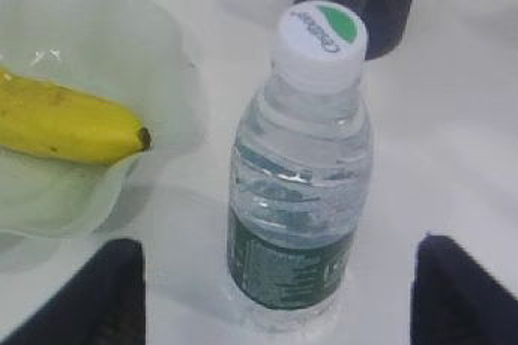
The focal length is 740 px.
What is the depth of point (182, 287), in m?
0.38
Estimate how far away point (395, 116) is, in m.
0.47
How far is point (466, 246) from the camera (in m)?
0.41
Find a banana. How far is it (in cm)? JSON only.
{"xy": [42, 119], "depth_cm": 39.3}
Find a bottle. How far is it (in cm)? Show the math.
Position in the image: (302, 138)
Edge pixels: (233, 145), (369, 175)
Size in the image = √((369 − 233)² + (175 − 145)²) = 139 px
Actual size ≈ 5.5 cm
Distance from the camera = focal length × actual size ÷ size in the image = 740 × 5.5 ÷ 139 = 29.3 cm
